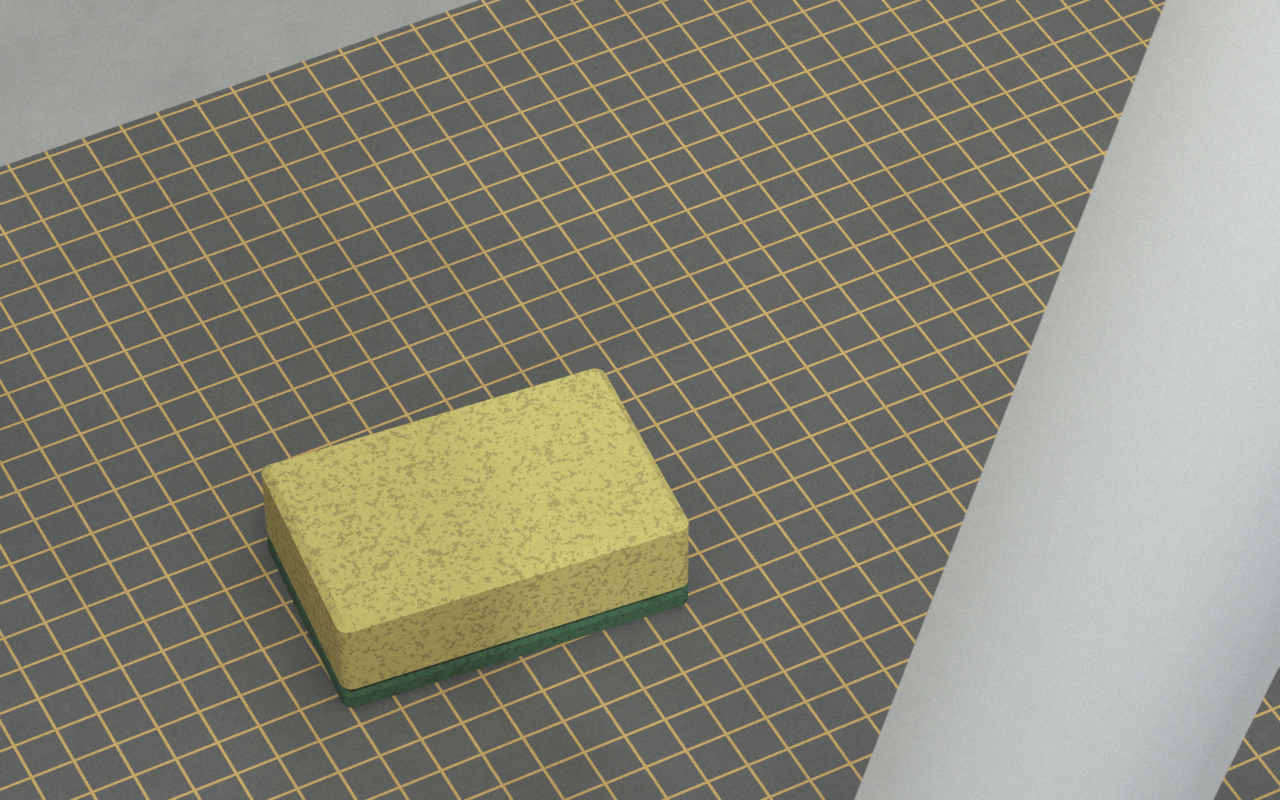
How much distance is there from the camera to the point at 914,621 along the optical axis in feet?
4.03

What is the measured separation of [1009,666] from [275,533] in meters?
0.51

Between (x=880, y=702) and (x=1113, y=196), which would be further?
(x=880, y=702)

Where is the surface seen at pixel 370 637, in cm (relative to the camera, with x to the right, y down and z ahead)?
(-6.6, 5.8, 119.2)

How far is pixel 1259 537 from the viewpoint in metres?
0.70

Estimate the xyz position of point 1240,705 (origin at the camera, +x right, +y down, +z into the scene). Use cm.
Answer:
(9.1, 4.6, 74.4)

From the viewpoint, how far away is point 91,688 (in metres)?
1.21

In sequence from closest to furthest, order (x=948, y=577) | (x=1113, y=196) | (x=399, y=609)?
(x=1113, y=196)
(x=948, y=577)
(x=399, y=609)

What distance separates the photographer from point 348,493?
3.992 ft

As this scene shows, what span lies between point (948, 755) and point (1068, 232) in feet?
1.88

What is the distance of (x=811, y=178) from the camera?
4.393 feet

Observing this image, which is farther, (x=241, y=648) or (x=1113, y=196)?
(x=241, y=648)

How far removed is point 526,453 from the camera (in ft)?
4.02

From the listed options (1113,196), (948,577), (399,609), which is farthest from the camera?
(399,609)

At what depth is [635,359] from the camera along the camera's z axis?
4.239ft

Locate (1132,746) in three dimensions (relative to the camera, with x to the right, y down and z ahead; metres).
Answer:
(0.074, 0.052, 0.741)

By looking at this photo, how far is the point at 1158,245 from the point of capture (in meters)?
0.67

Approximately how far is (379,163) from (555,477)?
0.16 metres

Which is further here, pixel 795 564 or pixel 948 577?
pixel 795 564

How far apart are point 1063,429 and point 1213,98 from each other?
75mm

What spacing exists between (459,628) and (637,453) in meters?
0.07

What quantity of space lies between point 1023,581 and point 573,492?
1.627ft

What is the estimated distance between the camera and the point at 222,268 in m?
1.32
